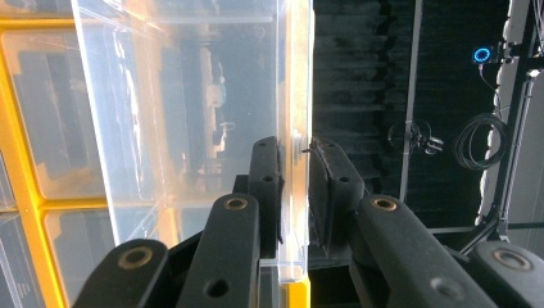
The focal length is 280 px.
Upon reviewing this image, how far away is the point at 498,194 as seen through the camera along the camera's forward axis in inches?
50.17

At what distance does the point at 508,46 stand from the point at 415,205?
4.622ft

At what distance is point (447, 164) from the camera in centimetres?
224.1

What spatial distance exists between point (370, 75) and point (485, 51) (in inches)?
32.54

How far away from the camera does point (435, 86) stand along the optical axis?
2068 mm

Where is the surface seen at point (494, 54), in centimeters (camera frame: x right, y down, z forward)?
(103.4, -46.0, 128.3)

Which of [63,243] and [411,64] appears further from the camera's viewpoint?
[411,64]

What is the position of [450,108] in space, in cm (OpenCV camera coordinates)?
(136.2, -34.4, 210.3)

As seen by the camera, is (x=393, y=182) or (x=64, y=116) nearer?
(x=64, y=116)

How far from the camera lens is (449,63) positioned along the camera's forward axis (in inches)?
80.33

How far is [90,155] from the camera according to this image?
19.5cm

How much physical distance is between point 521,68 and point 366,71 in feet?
3.284

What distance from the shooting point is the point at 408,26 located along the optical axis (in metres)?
2.020

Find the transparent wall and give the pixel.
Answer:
[291,128]

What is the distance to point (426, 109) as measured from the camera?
82.66 inches

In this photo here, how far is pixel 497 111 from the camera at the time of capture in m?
2.139

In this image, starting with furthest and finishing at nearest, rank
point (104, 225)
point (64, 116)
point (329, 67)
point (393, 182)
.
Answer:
point (393, 182), point (329, 67), point (104, 225), point (64, 116)

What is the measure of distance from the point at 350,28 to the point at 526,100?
120.2 cm
